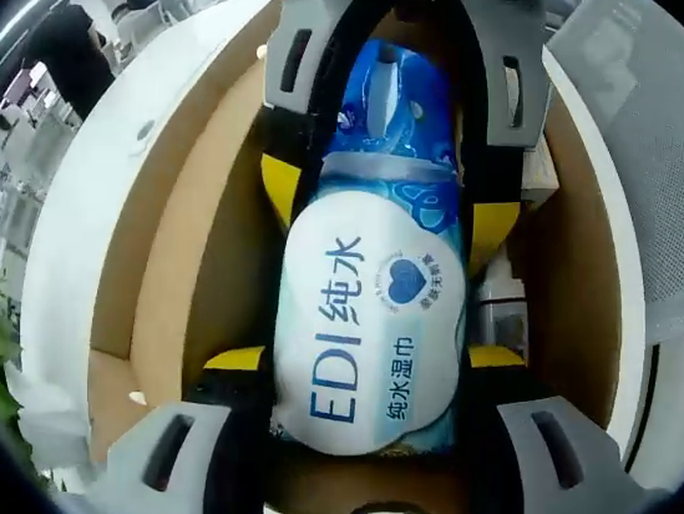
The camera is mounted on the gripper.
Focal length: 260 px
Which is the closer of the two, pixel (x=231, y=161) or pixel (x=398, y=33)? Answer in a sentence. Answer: Of pixel (x=231, y=161) and pixel (x=398, y=33), the lower depth value goes to pixel (x=231, y=161).
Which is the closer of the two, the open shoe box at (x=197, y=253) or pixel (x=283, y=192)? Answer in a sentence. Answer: Of the open shoe box at (x=197, y=253) and pixel (x=283, y=192), the lower depth value goes to the open shoe box at (x=197, y=253).
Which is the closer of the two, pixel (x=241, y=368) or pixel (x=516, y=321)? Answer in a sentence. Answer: Of pixel (x=241, y=368) and pixel (x=516, y=321), the lower depth value goes to pixel (x=241, y=368).
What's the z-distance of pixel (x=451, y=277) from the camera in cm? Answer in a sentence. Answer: Relative to the camera, pixel (x=451, y=277) sits at a depth of 9.5 centimetres.
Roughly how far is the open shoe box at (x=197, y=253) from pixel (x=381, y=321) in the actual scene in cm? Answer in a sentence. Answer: The estimated distance from pixel (x=381, y=321) to the open shoe box at (x=197, y=253) is 7.3 centimetres.
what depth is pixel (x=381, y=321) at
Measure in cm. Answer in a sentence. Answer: The distance between the lens and pixel (x=381, y=321) is 9.4 centimetres.
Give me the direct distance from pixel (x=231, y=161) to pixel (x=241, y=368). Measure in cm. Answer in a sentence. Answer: The 3D distance between pixel (x=231, y=161) and pixel (x=241, y=368) comes to 8.2 centimetres.
